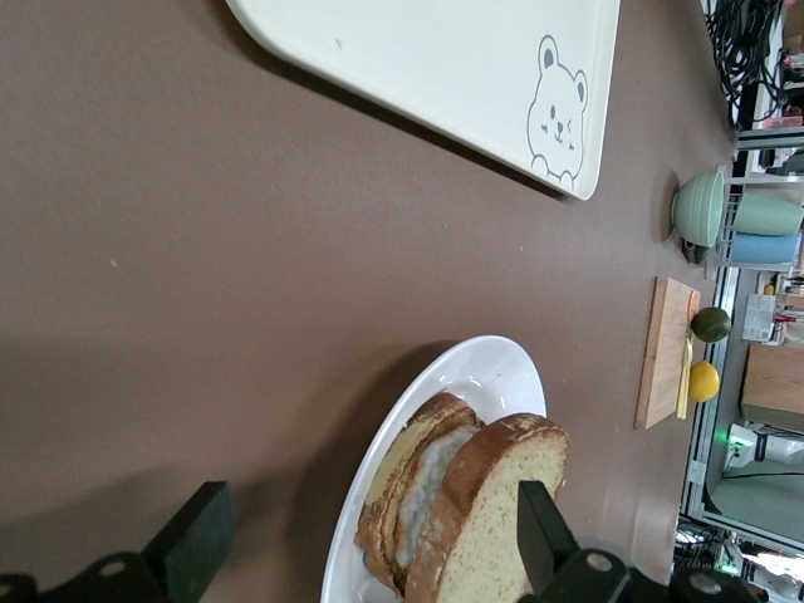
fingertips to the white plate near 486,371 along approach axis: 14.5 centimetres
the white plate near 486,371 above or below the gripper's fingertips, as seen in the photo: above
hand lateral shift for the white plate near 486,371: right by 6.1 centimetres
